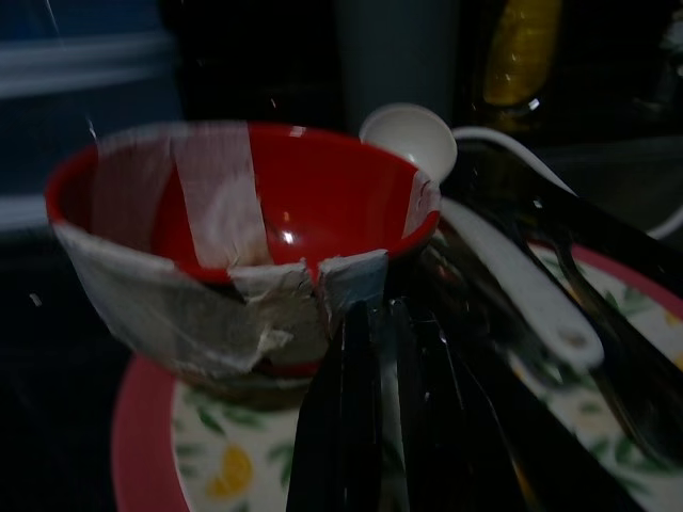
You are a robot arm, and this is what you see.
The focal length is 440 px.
For this image, determine the depth of pixel (x=265, y=315). A rough figure will do. Use a full sentence. -> As far as I can tell, pixel (x=265, y=315) is 11cm from the camera.
Which one's further back, pixel (x=340, y=290) or pixel (x=291, y=208)? Use a full sentence. -> Given pixel (x=340, y=290) and pixel (x=291, y=208), the farther one from the lens is pixel (x=291, y=208).
How much distance separates the camera from the bowl at (x=247, y=204)? A rough figure will do. Use a full sentence. -> The range from the camera to the bowl at (x=247, y=204) is 20cm.
